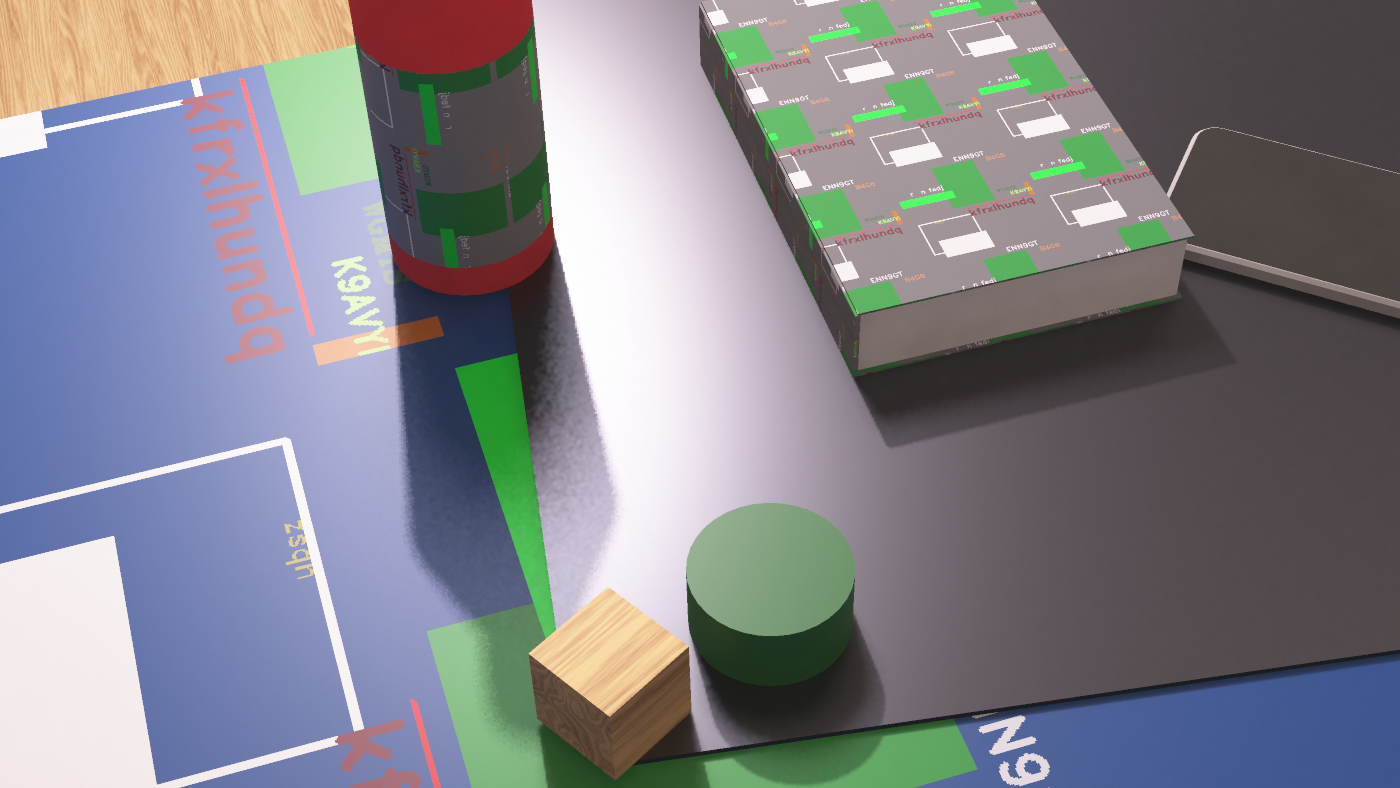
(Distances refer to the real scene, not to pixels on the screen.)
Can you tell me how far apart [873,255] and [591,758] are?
0.227 m

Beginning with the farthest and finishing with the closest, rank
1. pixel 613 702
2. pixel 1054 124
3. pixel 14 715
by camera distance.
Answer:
pixel 1054 124 → pixel 14 715 → pixel 613 702

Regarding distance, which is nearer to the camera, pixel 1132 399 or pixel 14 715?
pixel 14 715

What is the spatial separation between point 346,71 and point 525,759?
14.61 inches

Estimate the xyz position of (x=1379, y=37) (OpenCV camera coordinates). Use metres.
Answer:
(0.297, -0.156, 0.947)

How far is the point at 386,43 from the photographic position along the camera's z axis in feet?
2.508

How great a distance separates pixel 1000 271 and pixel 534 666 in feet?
0.788

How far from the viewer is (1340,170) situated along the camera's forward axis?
0.876 meters

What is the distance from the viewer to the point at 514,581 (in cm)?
75.5

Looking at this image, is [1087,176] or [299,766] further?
[1087,176]

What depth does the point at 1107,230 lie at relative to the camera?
0.818 meters

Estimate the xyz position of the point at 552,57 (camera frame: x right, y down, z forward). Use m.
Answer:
(-0.065, -0.148, 0.950)

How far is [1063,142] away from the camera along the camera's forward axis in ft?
2.799

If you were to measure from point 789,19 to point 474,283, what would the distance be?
0.598ft

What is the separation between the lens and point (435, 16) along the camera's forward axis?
29.67 inches

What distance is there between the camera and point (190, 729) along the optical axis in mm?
716

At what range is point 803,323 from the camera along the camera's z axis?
0.835m
